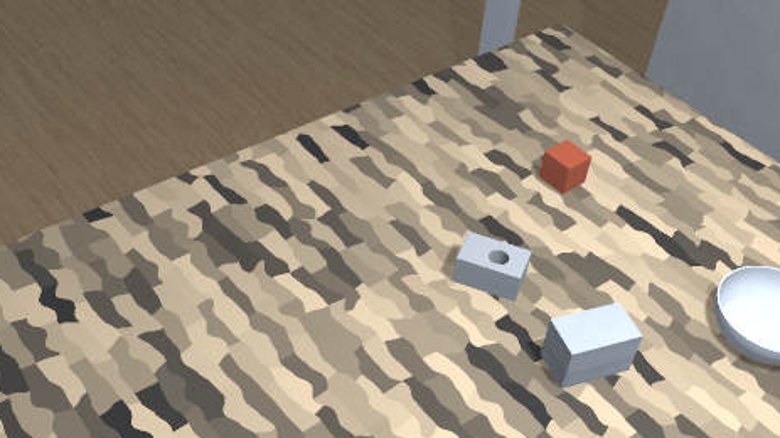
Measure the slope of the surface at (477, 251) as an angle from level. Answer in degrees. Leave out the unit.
0
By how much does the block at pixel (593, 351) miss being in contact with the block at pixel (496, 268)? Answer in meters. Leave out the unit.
0.07
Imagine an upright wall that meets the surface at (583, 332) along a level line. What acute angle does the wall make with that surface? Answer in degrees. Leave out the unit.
90
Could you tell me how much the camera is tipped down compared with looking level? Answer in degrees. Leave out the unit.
42
